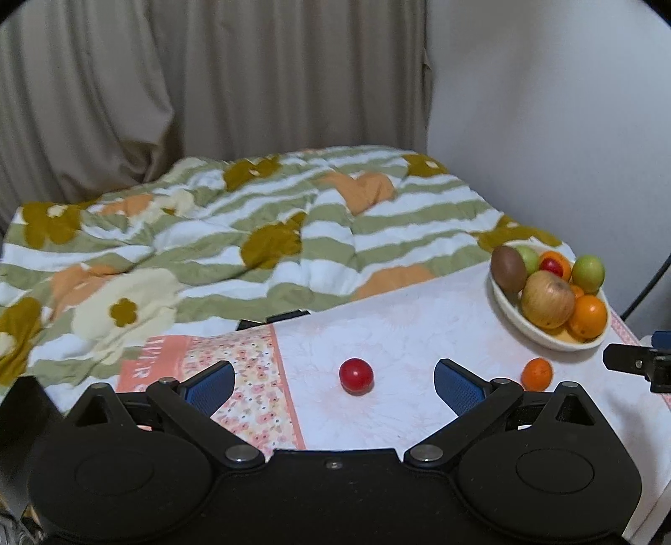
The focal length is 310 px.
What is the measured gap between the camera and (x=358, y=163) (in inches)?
43.43

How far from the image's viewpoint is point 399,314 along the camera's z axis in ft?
1.18

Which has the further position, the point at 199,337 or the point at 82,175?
the point at 82,175

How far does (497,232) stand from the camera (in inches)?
26.22

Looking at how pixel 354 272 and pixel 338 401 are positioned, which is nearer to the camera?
pixel 338 401

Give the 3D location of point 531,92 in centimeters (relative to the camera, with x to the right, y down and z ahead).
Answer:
(62.3, -63.7, 69.8)

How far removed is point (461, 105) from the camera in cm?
101.8

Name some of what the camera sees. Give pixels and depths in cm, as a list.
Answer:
- striped quilt (200, 234): 75.2 cm

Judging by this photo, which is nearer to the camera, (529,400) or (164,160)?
(529,400)

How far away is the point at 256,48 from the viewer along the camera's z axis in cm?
92.8

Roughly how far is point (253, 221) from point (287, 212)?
9.7 cm

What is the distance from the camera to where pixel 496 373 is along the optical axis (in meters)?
0.30

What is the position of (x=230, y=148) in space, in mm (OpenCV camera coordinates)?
(-459, -634, 1221)

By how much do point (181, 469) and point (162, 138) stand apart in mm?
1236

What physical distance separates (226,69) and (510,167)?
44.94 inches

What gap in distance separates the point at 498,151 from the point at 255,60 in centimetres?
99.9

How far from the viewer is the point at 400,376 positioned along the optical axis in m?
0.30

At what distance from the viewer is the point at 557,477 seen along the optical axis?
4.4 centimetres
